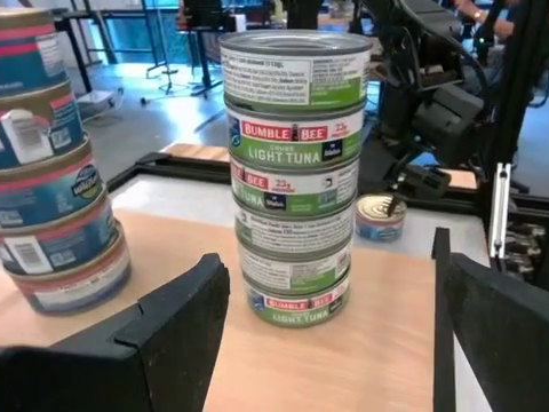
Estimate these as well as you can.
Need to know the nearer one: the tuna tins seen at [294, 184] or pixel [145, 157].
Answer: the tuna tins seen at [294, 184]
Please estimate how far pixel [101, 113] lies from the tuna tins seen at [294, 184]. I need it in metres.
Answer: 4.708 m
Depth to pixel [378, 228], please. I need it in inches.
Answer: 22.9 in
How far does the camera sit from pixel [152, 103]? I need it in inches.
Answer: 183.6 in
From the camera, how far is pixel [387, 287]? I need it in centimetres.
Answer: 30.2 cm
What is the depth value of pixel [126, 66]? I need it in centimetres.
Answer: 559.6 cm
